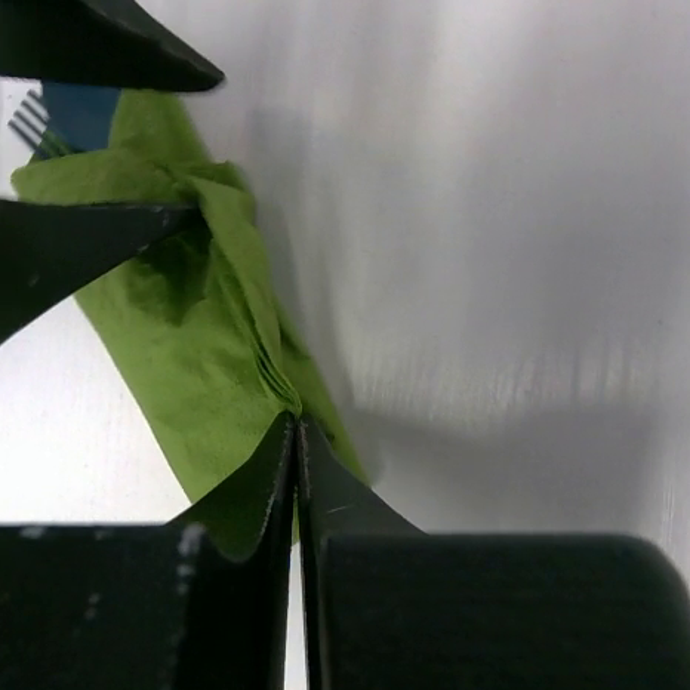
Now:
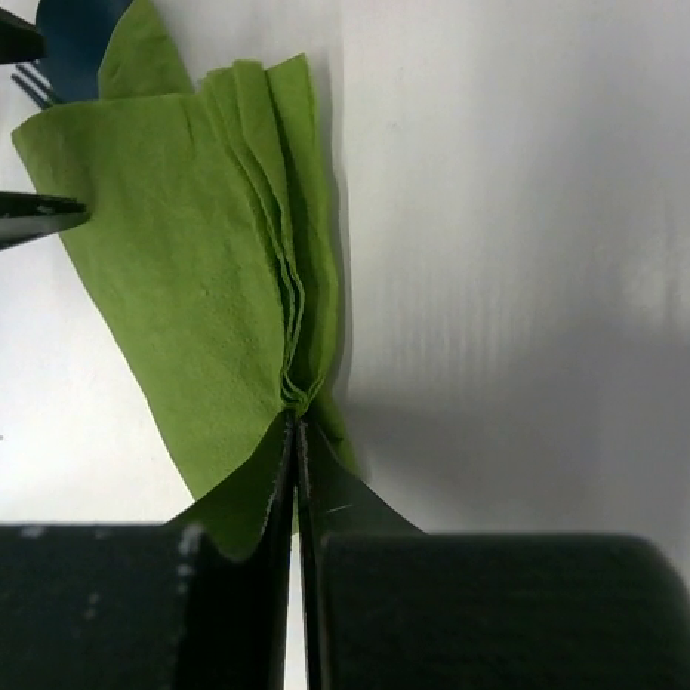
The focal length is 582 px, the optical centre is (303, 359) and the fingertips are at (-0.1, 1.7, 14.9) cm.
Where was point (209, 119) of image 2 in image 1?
[205, 196]
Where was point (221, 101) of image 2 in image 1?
[216, 185]
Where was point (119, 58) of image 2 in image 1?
[132, 128]
